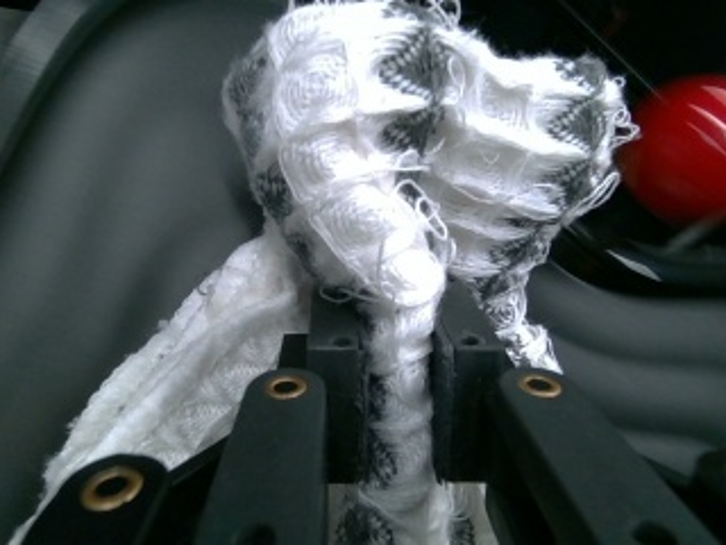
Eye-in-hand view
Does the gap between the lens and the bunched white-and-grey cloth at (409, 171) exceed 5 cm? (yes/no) yes
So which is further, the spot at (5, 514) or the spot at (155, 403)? the spot at (5, 514)
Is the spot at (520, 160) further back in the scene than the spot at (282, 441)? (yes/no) yes
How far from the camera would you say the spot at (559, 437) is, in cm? 6.2 cm
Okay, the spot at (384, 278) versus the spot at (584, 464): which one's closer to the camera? the spot at (584, 464)
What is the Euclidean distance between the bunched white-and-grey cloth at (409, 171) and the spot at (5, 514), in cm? 23.4 cm
